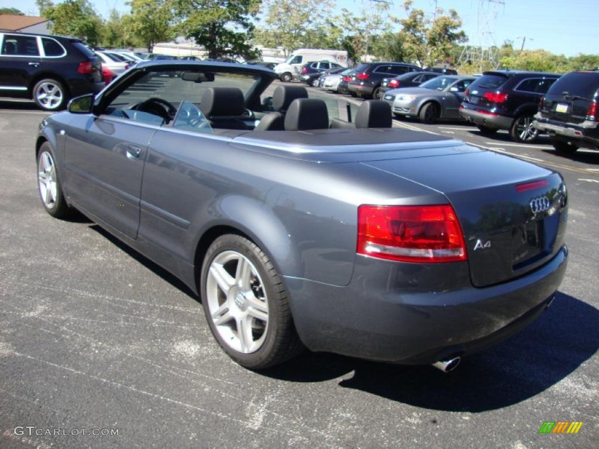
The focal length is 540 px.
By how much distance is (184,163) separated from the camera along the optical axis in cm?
307

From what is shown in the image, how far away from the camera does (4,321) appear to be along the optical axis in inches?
124

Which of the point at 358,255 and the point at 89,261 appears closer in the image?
the point at 358,255

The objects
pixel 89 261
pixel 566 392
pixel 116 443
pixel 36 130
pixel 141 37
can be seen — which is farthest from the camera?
pixel 141 37

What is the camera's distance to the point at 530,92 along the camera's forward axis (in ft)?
43.6

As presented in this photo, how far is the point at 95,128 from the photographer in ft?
13.3

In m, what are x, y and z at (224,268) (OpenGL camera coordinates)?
(-0.40, -0.24, -2.88)

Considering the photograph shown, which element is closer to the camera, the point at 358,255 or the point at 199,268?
the point at 358,255

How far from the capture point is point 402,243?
222 centimetres

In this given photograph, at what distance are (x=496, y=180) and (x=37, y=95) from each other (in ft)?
42.2

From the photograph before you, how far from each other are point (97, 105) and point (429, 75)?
18.5 m

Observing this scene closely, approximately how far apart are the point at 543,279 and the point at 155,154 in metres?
2.30

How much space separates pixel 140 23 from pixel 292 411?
170ft

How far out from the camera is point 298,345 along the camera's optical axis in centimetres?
262

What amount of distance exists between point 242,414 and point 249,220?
902 mm

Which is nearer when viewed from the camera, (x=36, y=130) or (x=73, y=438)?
(x=73, y=438)

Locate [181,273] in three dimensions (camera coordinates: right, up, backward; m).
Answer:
(-0.71, -0.29, -3.21)

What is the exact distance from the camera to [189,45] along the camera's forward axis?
2621 inches

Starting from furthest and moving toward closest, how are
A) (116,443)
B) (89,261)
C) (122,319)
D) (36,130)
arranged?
(36,130) → (89,261) → (122,319) → (116,443)

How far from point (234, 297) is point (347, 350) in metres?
0.73

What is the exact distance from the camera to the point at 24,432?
227 cm

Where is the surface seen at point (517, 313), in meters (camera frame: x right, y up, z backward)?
(1.03, -0.42, -2.54)

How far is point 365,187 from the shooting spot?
7.57 ft
